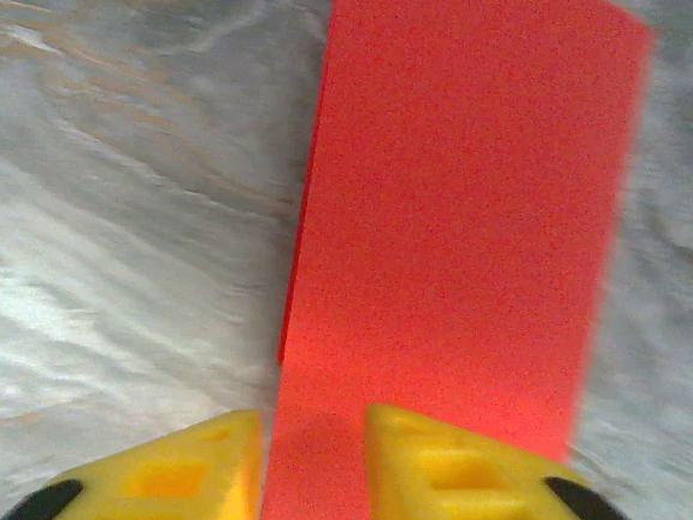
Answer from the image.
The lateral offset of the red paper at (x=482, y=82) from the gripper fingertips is 4.5 cm right.
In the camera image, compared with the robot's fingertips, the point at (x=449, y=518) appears lower.
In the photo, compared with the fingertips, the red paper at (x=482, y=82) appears higher.
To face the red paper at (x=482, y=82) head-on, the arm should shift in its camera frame up.
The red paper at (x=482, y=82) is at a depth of 12.2 cm.
